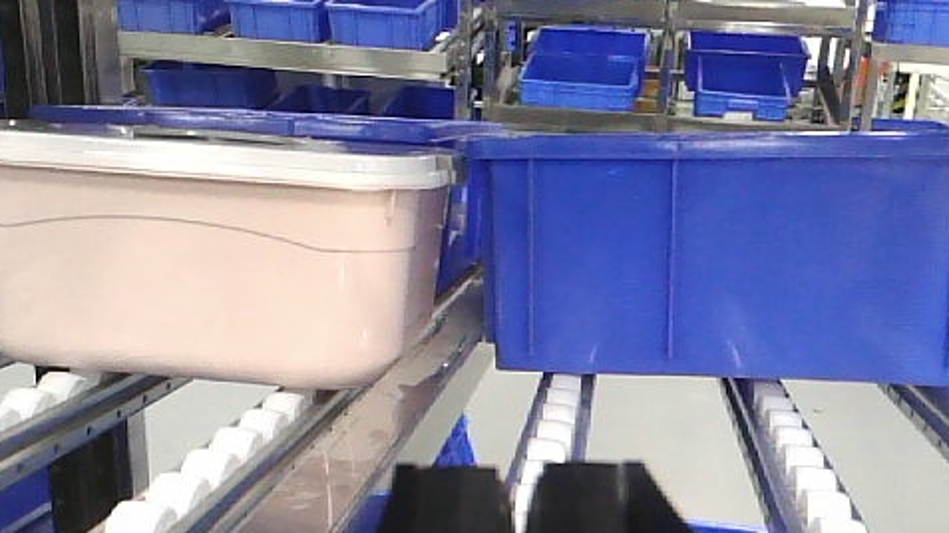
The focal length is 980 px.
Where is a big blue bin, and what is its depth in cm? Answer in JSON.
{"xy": [798, 253], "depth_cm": 67.1}
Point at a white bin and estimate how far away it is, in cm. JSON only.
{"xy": [203, 253], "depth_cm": 59.7}
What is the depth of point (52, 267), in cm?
61.3
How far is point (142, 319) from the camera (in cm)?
61.3
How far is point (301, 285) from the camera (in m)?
0.59
